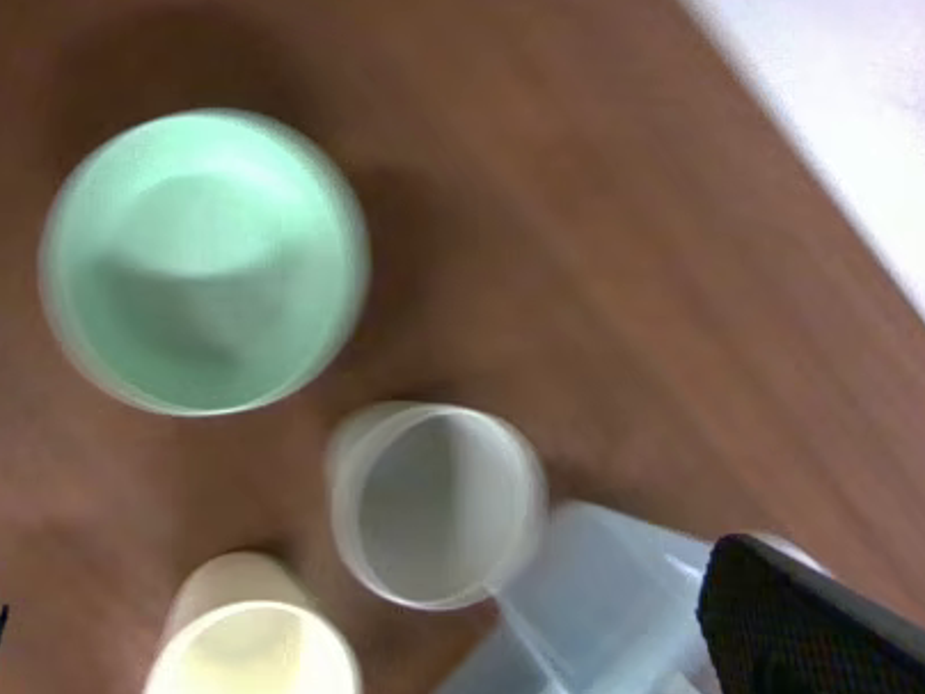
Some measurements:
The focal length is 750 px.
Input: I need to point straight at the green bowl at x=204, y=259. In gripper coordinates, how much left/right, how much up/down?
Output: left: 0.069 m / down: 0.053 m
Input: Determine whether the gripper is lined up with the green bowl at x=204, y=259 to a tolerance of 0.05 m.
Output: no
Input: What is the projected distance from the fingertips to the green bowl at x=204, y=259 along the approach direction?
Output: 0.241 m
